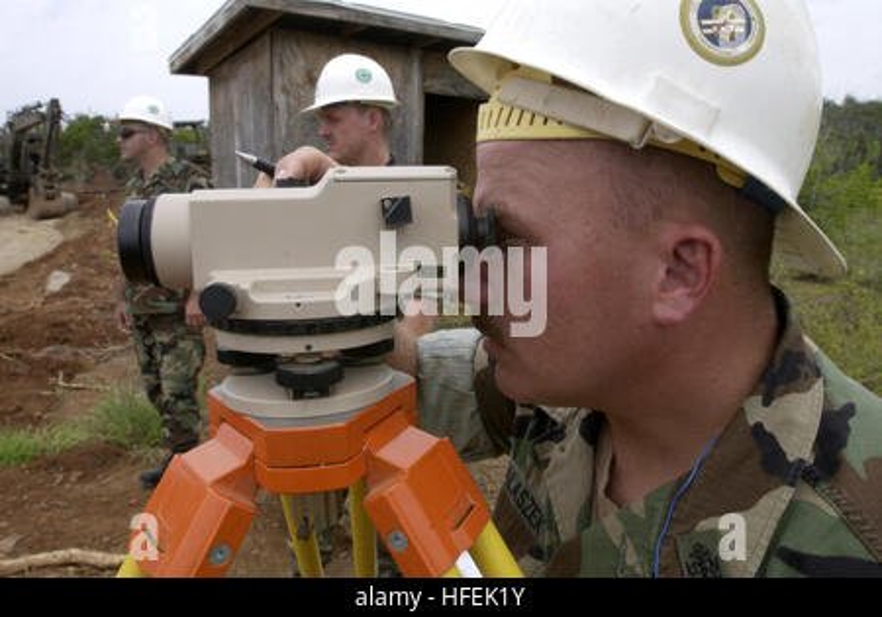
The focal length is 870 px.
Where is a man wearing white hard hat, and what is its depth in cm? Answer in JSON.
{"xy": [153, 304], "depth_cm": 360.9}
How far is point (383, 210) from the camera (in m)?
1.32
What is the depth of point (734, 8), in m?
1.31
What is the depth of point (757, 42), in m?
1.31
